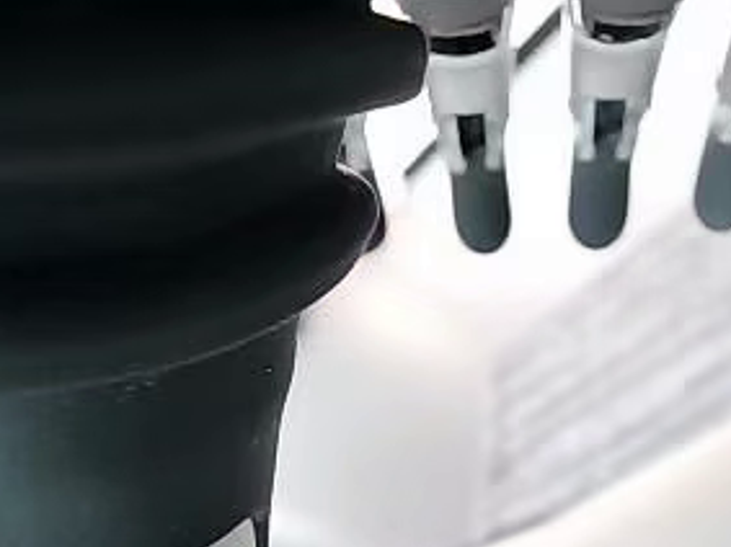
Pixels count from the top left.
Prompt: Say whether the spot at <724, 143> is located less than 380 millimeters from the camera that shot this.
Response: Yes.

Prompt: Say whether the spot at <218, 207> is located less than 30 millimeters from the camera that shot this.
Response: No.

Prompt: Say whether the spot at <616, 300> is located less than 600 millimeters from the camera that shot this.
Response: No.

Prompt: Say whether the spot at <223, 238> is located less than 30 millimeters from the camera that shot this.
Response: No.

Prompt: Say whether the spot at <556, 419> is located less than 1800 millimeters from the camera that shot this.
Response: Yes.

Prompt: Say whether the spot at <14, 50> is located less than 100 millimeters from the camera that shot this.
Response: Yes.

